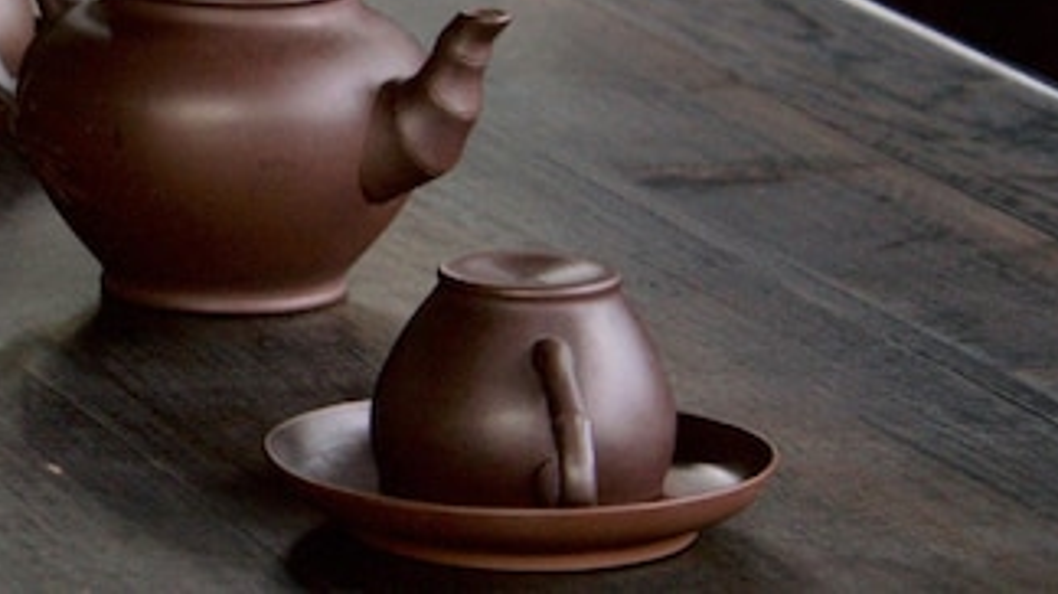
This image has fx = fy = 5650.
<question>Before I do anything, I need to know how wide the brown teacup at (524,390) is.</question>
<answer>From the image, the width of the brown teacup at (524,390) is estimated at 0.3 ft.</answer>
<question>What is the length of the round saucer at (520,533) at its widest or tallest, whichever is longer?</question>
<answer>Physically, the round saucer at (520,533) is about 0.4 ft in length.</answer>
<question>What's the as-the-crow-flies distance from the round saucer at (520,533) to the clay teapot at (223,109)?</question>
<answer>The actual distance between the round saucer at (520,533) and the clay teapot at (223,109) is close to 0.8 ft.</answer>
